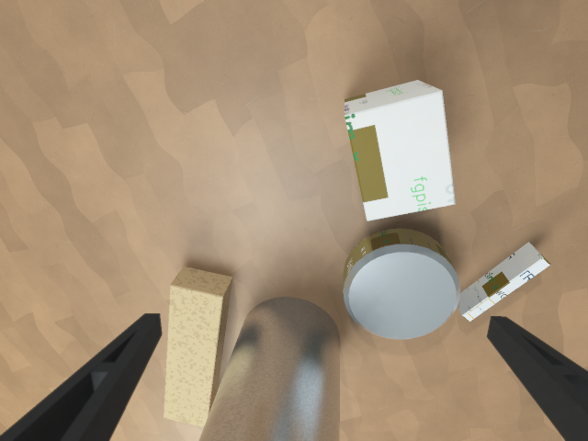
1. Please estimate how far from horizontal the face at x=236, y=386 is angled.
Approximately 89°.
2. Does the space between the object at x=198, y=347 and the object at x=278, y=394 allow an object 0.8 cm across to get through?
Yes.
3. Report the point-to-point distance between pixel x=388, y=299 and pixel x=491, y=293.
Approximately 7.7 cm.
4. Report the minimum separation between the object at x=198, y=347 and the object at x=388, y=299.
Approximately 9.6 cm.
